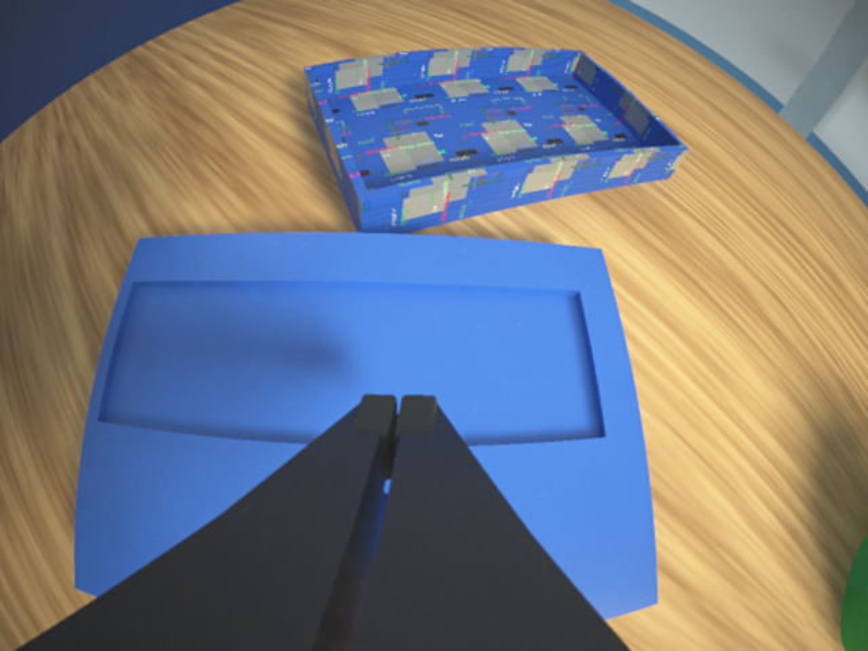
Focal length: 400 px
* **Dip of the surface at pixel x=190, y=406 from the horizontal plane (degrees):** 0 degrees
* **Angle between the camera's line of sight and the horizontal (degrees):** 63 degrees
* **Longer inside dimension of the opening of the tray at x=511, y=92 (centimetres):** 19 cm
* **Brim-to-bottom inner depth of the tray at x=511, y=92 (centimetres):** 2 cm
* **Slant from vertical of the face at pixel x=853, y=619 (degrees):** 8 degrees
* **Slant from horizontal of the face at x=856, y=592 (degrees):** 82 degrees
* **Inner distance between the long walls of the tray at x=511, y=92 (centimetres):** 10 cm
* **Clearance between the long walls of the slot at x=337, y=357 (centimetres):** 5 cm
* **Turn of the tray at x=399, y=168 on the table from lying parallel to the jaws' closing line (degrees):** 24 degrees
